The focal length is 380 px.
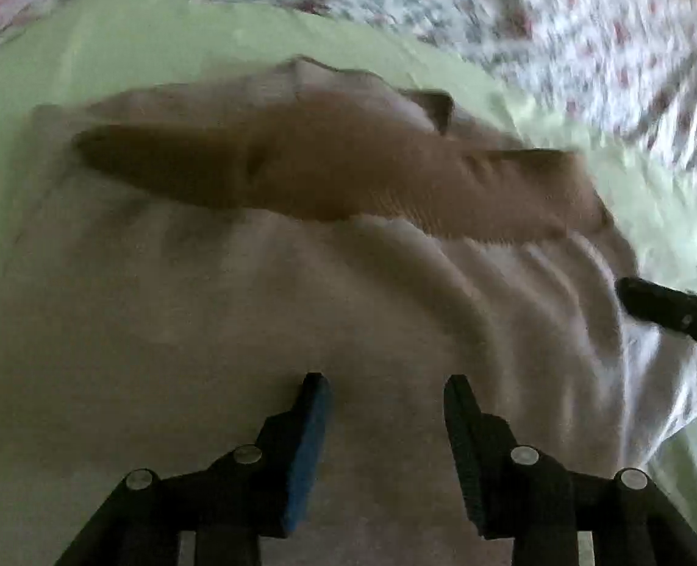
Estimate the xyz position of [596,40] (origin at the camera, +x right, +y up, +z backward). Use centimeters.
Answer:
(36.6, 37.6, -39.0)

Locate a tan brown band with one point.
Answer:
[332, 176]

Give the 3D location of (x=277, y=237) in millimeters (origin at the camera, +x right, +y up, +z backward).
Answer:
(-31, 19, -161)

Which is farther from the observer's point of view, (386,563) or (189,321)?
(189,321)

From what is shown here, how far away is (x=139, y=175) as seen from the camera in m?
0.15

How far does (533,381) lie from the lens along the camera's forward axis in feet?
0.49

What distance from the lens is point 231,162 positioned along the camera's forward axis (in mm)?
161

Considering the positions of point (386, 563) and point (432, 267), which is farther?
point (432, 267)

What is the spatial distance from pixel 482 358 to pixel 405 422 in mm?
44

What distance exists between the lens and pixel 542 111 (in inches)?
17.33

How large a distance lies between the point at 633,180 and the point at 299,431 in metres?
0.60

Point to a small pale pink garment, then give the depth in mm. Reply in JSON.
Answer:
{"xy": [284, 340], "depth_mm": 137}

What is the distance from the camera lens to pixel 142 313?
0.13 m

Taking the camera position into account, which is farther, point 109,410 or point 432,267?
point 432,267

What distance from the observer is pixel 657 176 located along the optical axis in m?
0.50

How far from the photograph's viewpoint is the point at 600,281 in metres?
0.20

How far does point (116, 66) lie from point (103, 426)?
0.25m

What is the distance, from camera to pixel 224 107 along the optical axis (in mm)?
197

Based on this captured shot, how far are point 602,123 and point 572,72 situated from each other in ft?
0.47
